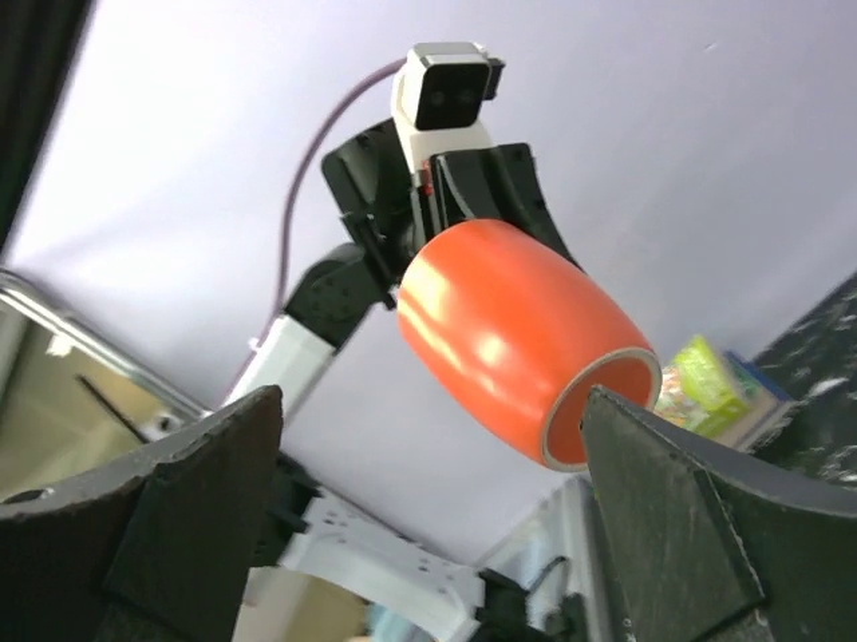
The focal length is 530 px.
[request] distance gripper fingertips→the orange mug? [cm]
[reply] Close to 5.5 cm.
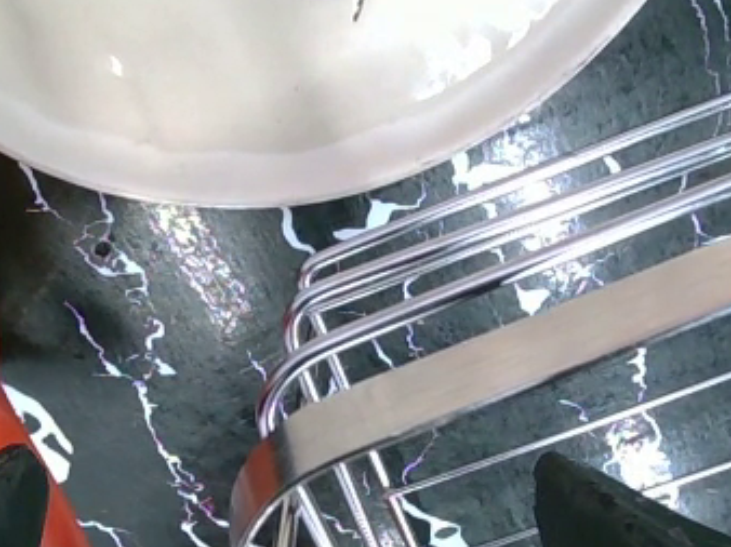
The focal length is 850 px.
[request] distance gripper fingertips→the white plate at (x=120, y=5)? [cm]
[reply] Close to 10.2 cm.
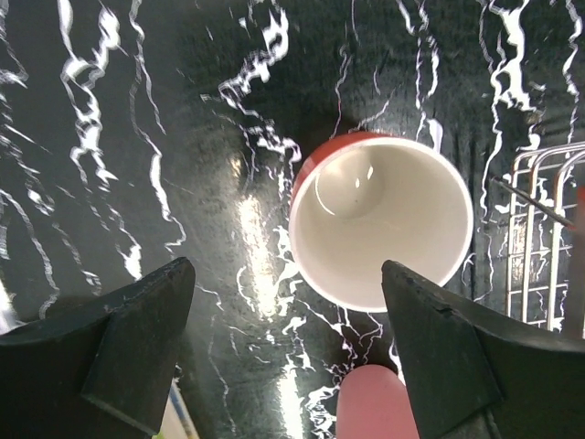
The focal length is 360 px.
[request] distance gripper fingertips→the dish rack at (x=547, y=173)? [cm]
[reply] Close to 21.8 cm.
